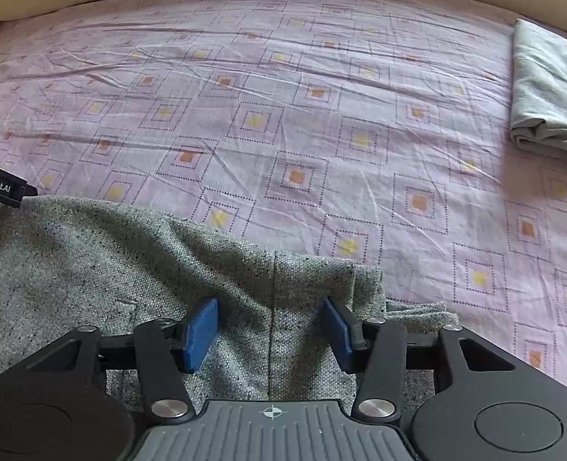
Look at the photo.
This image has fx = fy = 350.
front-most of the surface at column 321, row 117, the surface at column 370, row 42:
the surface at column 321, row 117
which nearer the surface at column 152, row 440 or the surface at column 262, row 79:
the surface at column 152, row 440
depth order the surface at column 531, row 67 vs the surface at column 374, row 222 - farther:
the surface at column 531, row 67
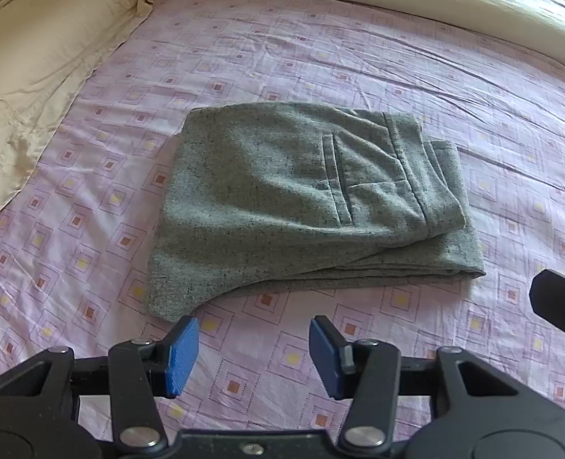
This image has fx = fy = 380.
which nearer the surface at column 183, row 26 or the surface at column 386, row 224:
the surface at column 386, row 224
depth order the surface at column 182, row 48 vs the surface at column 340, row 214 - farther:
the surface at column 182, row 48
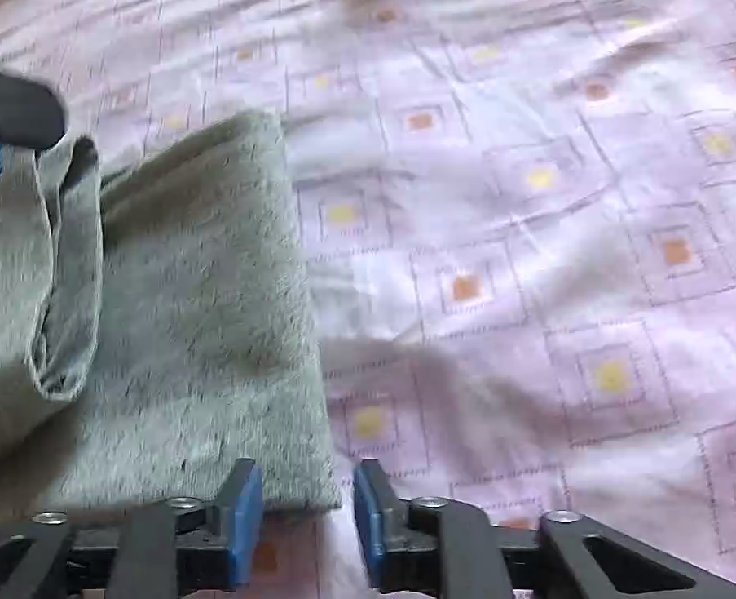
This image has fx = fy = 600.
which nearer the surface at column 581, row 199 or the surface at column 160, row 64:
the surface at column 581, row 199
